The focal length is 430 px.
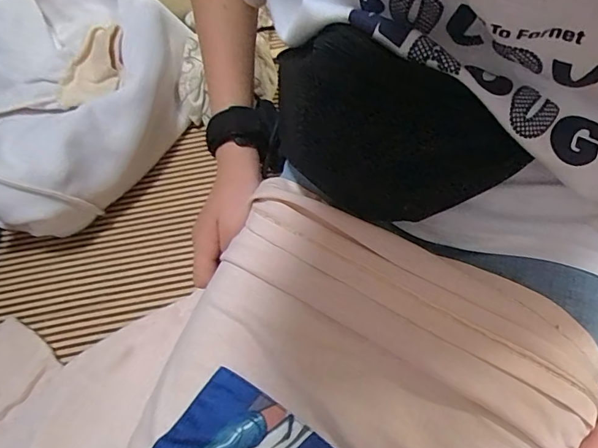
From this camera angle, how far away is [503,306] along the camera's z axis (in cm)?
27.3

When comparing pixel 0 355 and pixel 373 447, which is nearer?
pixel 373 447

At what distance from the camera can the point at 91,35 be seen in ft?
1.813

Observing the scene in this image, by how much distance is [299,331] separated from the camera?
0.298 metres

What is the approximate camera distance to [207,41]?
419 mm

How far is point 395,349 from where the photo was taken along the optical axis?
274mm

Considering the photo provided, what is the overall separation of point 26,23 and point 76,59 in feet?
0.460

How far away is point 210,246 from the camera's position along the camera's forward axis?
1.342 feet

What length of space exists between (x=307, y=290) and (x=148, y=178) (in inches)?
13.00

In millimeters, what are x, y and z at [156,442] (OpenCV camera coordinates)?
(-88, 141, 293)

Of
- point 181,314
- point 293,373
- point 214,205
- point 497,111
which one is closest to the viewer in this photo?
point 497,111

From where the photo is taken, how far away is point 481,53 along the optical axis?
26.3cm

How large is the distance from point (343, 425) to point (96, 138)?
38.0 cm

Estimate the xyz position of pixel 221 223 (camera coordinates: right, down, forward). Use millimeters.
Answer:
(-62, 1, 396)

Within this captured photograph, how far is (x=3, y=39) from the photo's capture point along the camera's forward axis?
0.618 meters

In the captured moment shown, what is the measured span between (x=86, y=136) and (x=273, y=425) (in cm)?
35.1

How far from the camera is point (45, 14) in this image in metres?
0.630

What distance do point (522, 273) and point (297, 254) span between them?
0.164 m

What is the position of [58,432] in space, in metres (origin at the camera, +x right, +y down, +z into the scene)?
(-0.190, 0.172, 0.389)

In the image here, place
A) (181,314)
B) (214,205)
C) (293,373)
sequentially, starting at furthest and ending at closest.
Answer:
1. (181,314)
2. (214,205)
3. (293,373)

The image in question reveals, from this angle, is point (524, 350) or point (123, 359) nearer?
point (524, 350)

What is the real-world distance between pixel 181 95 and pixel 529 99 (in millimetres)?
426

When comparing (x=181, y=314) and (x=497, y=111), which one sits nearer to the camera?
(x=497, y=111)
